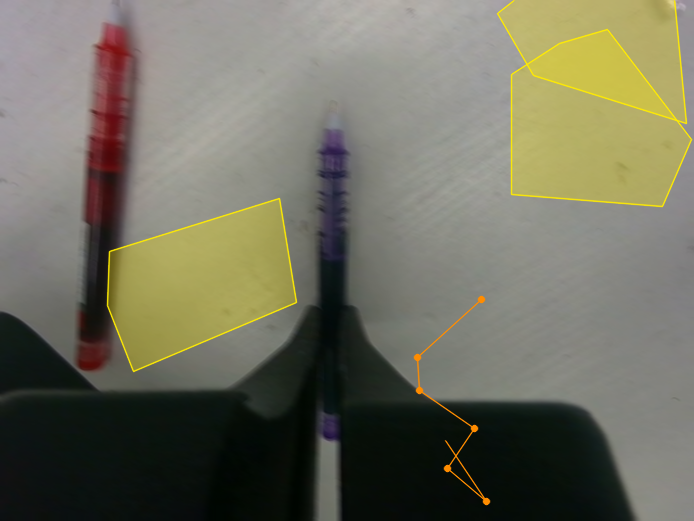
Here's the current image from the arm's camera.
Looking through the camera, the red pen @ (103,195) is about 130 millimeters away.
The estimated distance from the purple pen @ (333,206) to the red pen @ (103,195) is 72 millimeters.
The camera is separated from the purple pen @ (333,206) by 128 millimeters.
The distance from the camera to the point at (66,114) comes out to 127 millimeters.
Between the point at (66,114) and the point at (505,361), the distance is 169 millimeters.
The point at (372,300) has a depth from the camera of 149 millimeters.
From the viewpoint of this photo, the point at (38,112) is 126 millimeters away.
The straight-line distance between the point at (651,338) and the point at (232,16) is 176 millimeters.
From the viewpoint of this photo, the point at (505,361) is 159 millimeters away.
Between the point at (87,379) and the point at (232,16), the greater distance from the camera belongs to the point at (87,379).
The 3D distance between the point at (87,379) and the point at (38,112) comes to 100 millimeters.
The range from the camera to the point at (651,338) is 154 millimeters.
